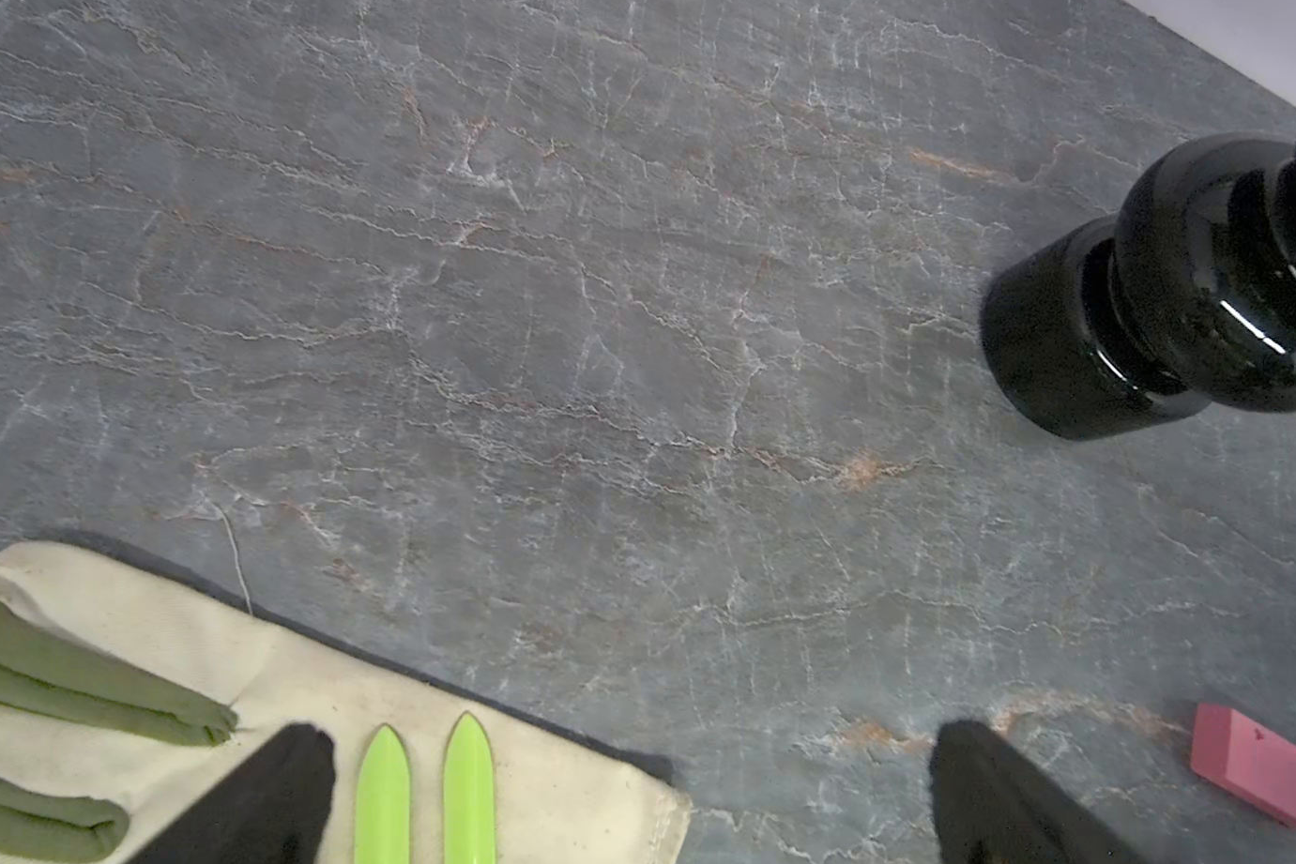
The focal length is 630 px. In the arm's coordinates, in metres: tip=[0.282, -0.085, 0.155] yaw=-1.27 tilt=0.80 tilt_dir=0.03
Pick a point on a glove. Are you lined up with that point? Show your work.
Glove: at (315, 663)
Going straight down, the gripper lands at: (516, 666)
Error right in the picture ~ -0.066 m
Error up in the picture ~ 0.004 m
Picture right, in the arm's axes = (cos(yaw), sin(yaw)) = (cos(-1.27), sin(-1.27)) = (0.296, -0.955)
Picture up, in the arm's axes = (-sin(yaw), cos(yaw)) = (0.955, 0.296)
Move = error right * picture right + error up * picture up = -0.066 * (0.296, -0.955) + 0.004 * (0.955, 0.296) = (-0.016, 0.064) m
Target = tip + move = (0.282, -0.085) + (-0.016, 0.064) = (0.266, -0.021) m
Distance to move = sqrt((-0.016)**2 + 0.064**2) = 0.066 m
Lined up (within 0.02 m)? 0.066 >= 0.02, so no
